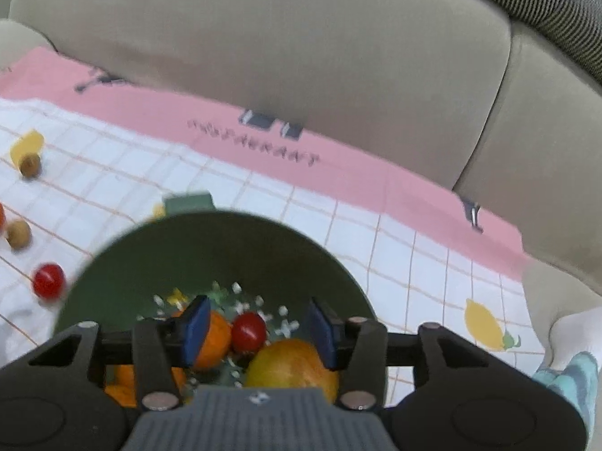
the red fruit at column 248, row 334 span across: 2.5 centimeters
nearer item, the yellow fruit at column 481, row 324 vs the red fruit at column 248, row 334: The red fruit
